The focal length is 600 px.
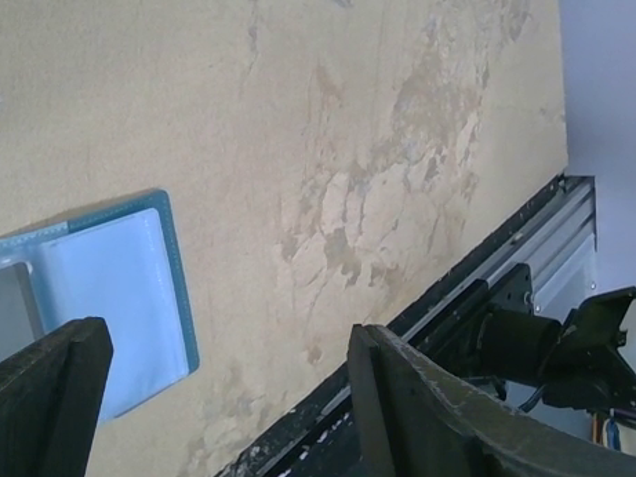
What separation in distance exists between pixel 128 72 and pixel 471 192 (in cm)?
35.4

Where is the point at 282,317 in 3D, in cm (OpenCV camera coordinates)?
(-2.4, 5.1, 38.1)

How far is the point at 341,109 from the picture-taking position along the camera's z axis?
15.80 inches

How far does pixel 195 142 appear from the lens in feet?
1.03

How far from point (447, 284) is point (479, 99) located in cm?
16.5

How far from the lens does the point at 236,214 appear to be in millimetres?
342

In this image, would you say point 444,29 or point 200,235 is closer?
point 200,235

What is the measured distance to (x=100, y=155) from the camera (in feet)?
0.90

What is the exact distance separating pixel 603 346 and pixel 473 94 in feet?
0.75

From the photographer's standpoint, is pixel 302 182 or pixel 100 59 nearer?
pixel 100 59

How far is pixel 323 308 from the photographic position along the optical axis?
0.41 meters

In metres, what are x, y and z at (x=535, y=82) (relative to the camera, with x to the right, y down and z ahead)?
(0.218, -0.158, 0.623)

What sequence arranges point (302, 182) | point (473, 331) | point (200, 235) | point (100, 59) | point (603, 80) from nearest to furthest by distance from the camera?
point (100, 59), point (200, 235), point (302, 182), point (473, 331), point (603, 80)

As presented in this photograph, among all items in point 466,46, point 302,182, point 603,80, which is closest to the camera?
point 302,182

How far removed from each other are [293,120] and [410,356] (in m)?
0.27

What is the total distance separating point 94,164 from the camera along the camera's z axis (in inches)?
10.69

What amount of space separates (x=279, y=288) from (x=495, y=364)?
0.846 ft

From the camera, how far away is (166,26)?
29.3 centimetres

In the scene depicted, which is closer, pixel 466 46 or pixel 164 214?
pixel 164 214

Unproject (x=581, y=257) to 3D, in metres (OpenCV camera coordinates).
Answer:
(0.316, 0.022, 0.754)

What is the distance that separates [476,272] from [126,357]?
0.38m

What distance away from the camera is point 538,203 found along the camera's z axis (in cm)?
67.4

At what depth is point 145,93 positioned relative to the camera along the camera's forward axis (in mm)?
288
